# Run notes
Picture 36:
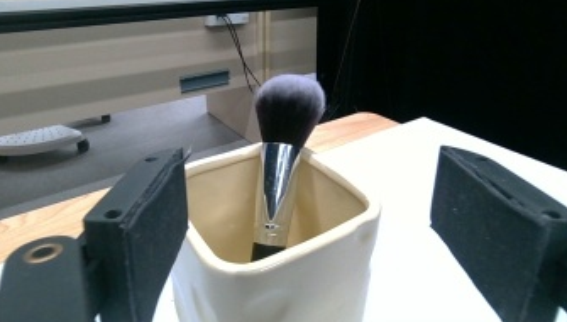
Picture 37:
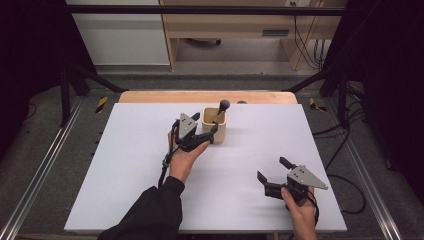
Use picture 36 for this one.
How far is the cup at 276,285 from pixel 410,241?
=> 200 millimeters
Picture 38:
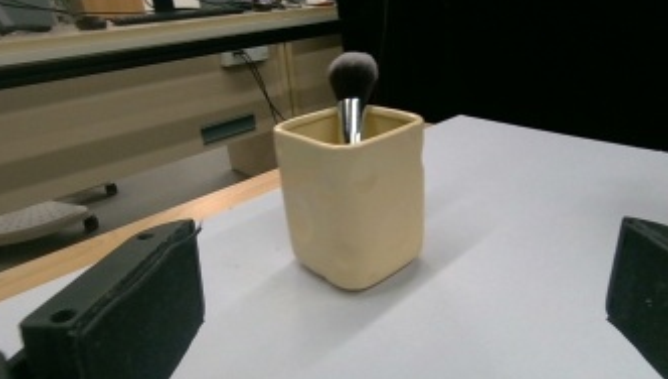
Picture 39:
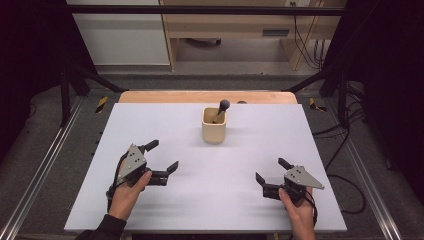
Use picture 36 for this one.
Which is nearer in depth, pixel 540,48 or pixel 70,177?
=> pixel 540,48
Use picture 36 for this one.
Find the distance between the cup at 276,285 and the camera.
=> 131 millimeters
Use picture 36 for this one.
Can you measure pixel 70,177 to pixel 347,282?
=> 1648 millimeters
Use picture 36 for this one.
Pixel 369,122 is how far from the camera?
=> 546 millimeters
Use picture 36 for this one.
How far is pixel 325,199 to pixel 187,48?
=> 1294 millimeters
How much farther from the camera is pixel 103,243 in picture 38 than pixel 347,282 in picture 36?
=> 288 millimeters
